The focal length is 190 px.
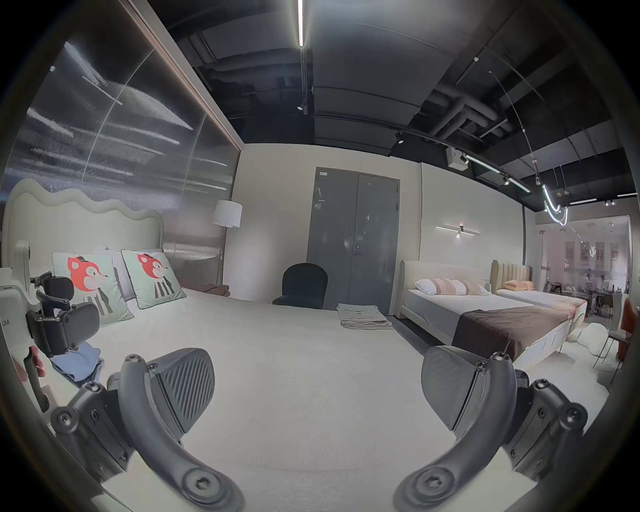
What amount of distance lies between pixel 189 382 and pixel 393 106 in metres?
2.652

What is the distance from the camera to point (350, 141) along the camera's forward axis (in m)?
2.662

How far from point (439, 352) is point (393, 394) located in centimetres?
47.6

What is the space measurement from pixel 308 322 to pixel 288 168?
8.471 ft

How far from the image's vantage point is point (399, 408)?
0.385 metres

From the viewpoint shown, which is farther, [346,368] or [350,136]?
[350,136]

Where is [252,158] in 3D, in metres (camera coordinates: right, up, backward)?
(-1.151, 1.673, -2.821)

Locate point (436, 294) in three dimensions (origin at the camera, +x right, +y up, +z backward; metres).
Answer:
(1.615, -0.525, -2.290)

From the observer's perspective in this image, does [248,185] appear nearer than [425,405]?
No

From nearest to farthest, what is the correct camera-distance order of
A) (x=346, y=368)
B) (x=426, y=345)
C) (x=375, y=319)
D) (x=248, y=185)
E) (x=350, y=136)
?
(x=346, y=368) < (x=375, y=319) < (x=426, y=345) < (x=350, y=136) < (x=248, y=185)

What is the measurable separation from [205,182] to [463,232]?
4323mm

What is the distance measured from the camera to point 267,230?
9.270ft

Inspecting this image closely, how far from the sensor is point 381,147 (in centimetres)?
270.4

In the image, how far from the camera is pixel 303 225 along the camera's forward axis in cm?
286.3

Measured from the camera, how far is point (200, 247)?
213.7cm

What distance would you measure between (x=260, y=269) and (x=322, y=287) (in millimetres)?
1283

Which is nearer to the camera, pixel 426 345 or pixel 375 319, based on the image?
pixel 375 319

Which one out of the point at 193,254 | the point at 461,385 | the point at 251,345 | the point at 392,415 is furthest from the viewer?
the point at 193,254

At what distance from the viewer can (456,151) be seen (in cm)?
271.1

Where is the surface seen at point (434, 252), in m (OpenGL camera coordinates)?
(1.973, 0.074, -2.902)

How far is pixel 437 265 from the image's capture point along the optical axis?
2754 mm

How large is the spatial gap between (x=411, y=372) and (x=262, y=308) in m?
0.973

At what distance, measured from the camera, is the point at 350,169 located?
9.445 ft
